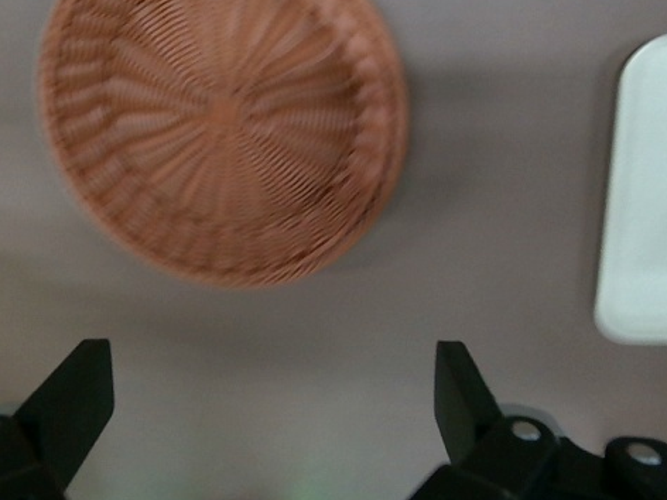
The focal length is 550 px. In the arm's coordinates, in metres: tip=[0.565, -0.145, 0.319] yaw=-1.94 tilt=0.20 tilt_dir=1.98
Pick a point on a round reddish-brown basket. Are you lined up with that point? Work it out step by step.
Round reddish-brown basket: at (222, 88)
Spot straight below the gripper: (355, 125)
Error right in the picture: about -0.112 m
Error up in the picture: about 0.029 m
Picture right, in the arm's axes = (cos(yaw), sin(yaw)) = (cos(-1.94), sin(-1.94)) = (-0.361, -0.933)
Picture up, in the arm's axes = (-sin(yaw), cos(yaw)) = (0.933, -0.361)
Move = error right * picture right + error up * picture up = -0.112 * (-0.361, -0.933) + 0.029 * (0.933, -0.361) = (0.067, 0.094) m
Goal = tip + move = (0.565, -0.145) + (0.067, 0.094) = (0.632, -0.051) m
Distance to move = sqrt(0.067^2 + 0.094^2) = 0.115 m
Lined up (within 0.02 m)? 0.115 >= 0.02, so no
